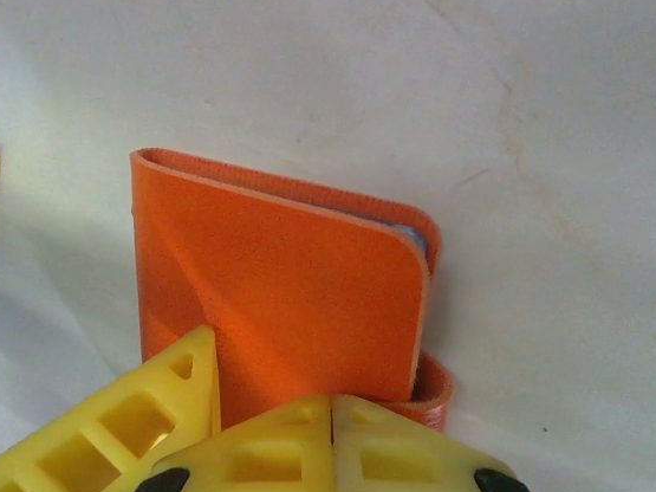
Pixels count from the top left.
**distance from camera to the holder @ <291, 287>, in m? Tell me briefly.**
The camera is separated from the holder @ <291, 287> by 0.091 metres.

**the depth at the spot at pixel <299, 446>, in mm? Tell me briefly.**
The distance between the lens and the spot at pixel <299, 446> is 70 millimetres.

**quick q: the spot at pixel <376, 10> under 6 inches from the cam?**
Yes.

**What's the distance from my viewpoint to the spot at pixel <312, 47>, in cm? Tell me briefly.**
The spot at pixel <312, 47> lies at roughly 8.8 centimetres from the camera.

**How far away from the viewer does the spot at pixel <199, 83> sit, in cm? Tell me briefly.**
The spot at pixel <199, 83> lies at roughly 10.2 centimetres from the camera.

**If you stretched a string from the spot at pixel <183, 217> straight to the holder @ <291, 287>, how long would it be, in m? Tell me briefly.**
The 3D distance between the spot at pixel <183, 217> and the holder @ <291, 287> comes to 0.028 metres.

